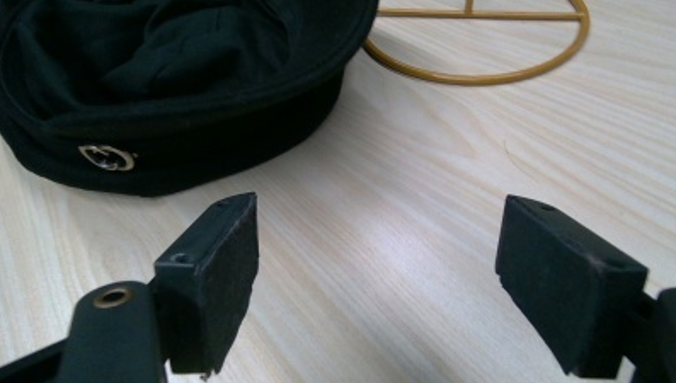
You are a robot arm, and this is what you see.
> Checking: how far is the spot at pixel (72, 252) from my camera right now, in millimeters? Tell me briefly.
Around 185 millimeters.
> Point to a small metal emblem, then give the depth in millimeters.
(109, 155), 183 millimeters
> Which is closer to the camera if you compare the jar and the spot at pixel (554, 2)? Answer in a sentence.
The camera can't see the jar from here.
